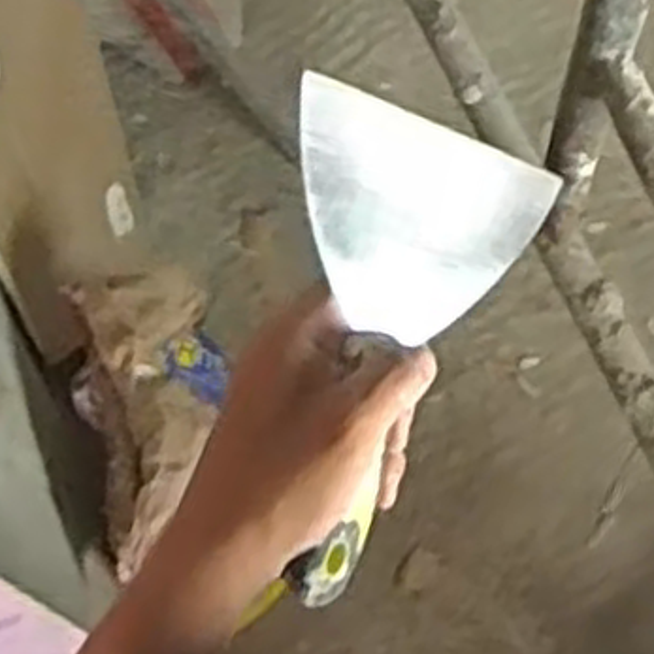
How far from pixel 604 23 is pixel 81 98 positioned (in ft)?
2.558

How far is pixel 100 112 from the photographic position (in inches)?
63.07

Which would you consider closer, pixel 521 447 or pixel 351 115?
pixel 351 115

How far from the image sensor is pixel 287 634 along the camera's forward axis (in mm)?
1601

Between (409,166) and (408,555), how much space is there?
1185mm

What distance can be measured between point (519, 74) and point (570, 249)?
2.043ft

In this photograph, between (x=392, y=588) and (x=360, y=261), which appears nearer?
(x=360, y=261)

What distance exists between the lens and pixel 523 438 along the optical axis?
1707 mm

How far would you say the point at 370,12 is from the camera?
1.876 metres

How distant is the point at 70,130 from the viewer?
150.5 centimetres

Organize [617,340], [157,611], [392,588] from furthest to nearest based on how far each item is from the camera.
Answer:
[392,588] → [617,340] → [157,611]

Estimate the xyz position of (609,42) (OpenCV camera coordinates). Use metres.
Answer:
(0.215, -0.216, 0.973)

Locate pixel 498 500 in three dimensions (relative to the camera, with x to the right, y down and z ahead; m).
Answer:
(0.222, 0.223, 1.700)

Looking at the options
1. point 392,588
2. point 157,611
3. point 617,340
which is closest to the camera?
point 157,611

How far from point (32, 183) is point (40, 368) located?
19.6 centimetres

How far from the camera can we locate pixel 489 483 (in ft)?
5.624

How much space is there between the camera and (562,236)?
4.366 feet

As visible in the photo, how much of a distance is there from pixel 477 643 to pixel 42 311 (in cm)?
64.8

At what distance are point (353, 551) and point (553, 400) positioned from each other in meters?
1.182

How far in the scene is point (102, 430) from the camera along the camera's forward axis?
1.287 metres

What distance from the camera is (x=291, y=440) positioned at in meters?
0.507

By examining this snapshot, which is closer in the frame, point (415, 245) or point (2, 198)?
point (415, 245)

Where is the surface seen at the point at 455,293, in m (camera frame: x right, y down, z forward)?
(0.056, -0.015, 0.567)
